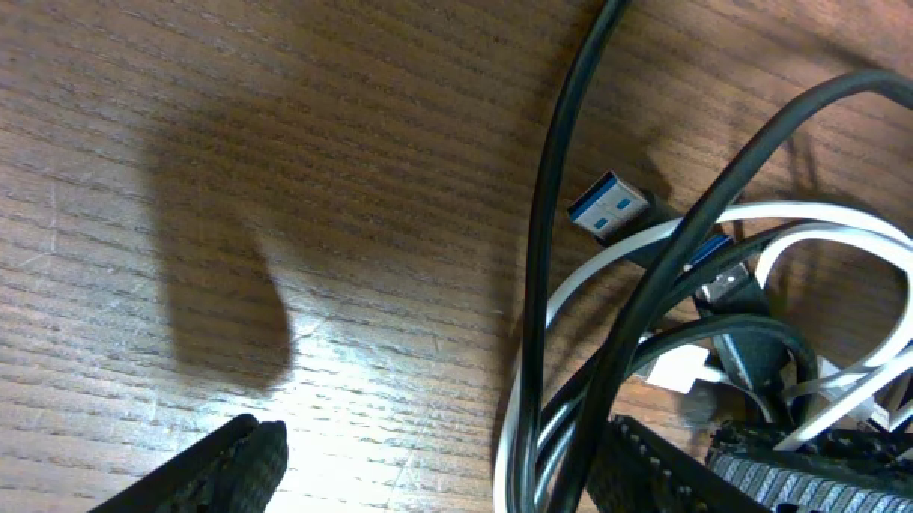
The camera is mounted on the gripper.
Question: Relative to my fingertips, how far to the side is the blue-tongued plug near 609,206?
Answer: Approximately 1.6 inches to the right.

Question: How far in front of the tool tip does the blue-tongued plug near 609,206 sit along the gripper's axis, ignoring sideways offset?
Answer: The blue-tongued plug near 609,206: 1.4 inches.

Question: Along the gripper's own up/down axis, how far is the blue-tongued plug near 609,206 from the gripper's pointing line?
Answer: Nudge it 1.5 inches up.

